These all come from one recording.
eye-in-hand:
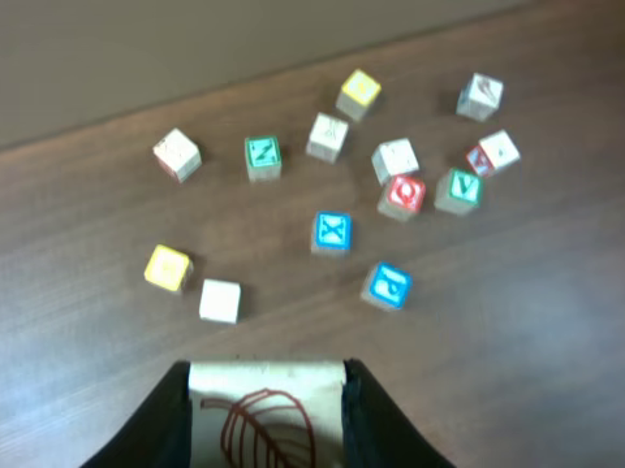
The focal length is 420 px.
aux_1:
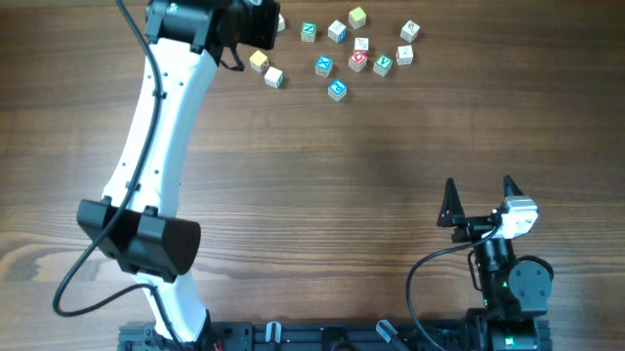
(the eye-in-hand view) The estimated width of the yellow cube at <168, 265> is 4 centimetres.
